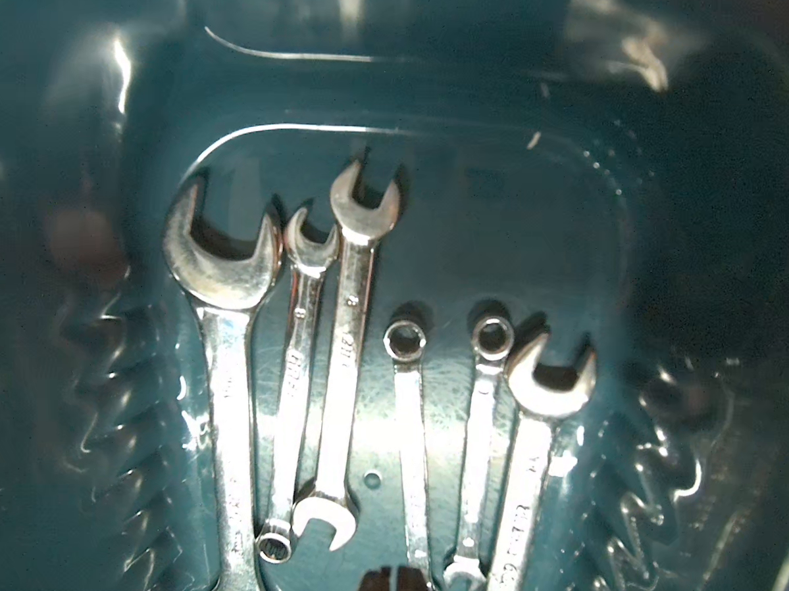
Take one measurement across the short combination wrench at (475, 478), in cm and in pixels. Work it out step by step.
Actual span: about 9.4 cm
Endpoints: (464, 579), (495, 314)
Apparent span = sqrt((495 - 464)^2 + (579 - 314)^2) = 267 px
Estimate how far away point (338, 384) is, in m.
0.15
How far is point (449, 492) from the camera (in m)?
0.16
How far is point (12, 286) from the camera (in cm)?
10.3
